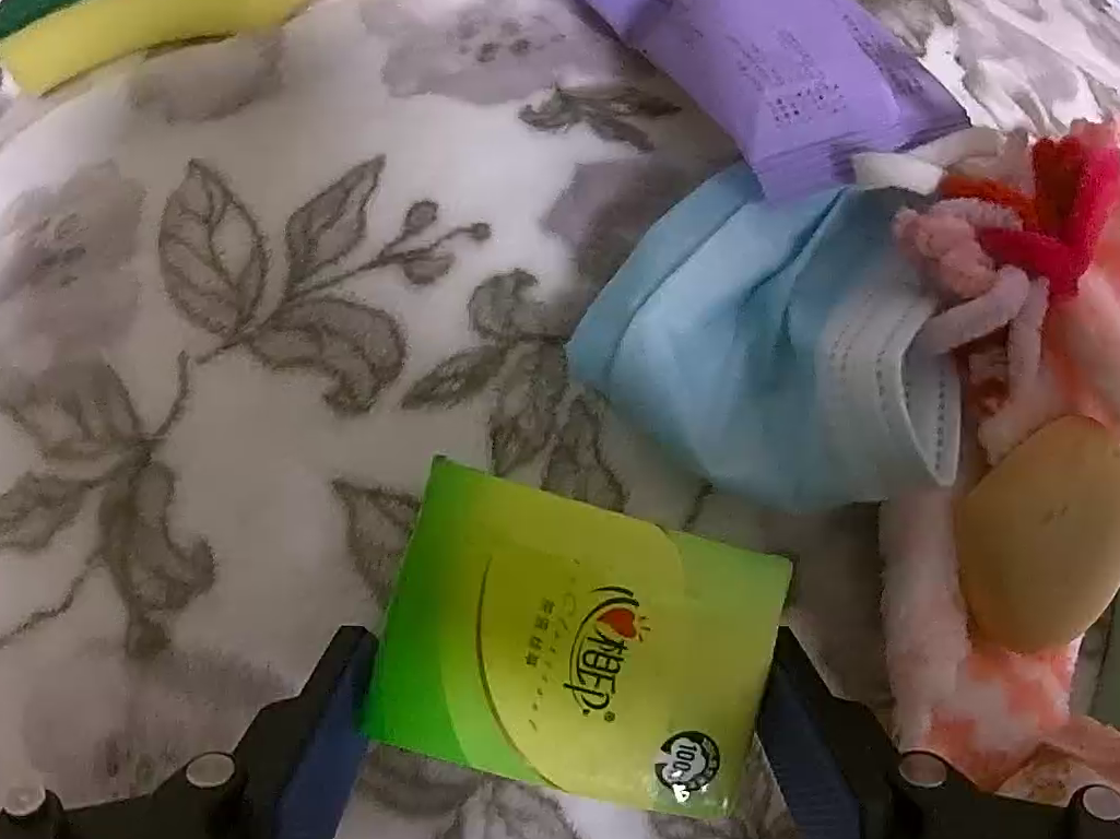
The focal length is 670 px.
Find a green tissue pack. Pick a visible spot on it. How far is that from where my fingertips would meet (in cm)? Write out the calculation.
Where the fingertips would meet: at (557, 640), depth ~ 13.1 cm
Green tissue pack: at (574, 656), depth ~ 9.8 cm
Forward = object depth - fingertip depth = 9.8 - 13.1 = -3.3 cm
Right of the fingertips ~ 0.3 cm
Down from the fingertips ~ -0.6 cm
Distance = sqrt(forward**2 + right**2 + down**2) = sqrt((-3.3)**2 + 0.3**2 + (-0.6)**2) = 3.4 cm
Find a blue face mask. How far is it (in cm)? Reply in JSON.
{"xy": [738, 350], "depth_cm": 11.4}
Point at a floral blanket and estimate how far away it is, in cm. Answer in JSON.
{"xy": [126, 328], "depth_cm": 12.8}
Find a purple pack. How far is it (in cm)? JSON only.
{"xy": [770, 44], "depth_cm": 11.1}
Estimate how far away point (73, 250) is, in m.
0.129
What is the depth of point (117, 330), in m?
0.127
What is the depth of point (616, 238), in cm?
14.1
